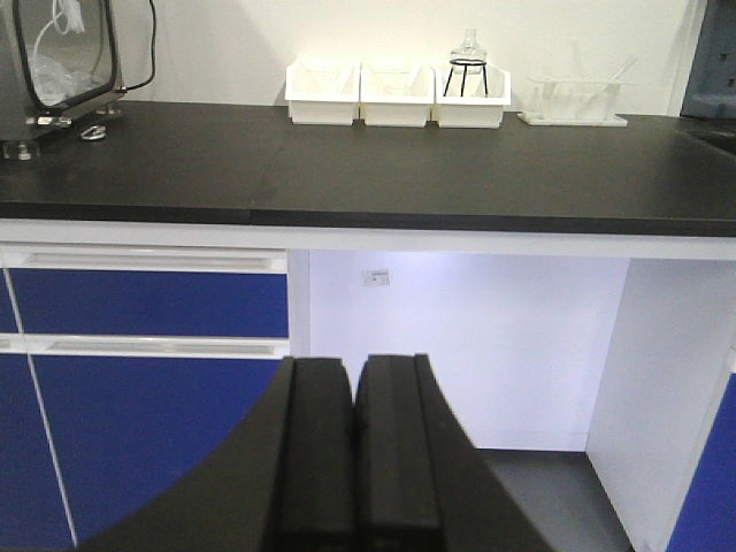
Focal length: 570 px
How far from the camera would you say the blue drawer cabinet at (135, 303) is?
31.7 inches

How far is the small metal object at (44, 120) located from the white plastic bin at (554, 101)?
39.0 inches

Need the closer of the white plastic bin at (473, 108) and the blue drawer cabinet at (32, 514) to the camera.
The blue drawer cabinet

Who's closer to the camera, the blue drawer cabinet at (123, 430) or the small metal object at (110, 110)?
The blue drawer cabinet

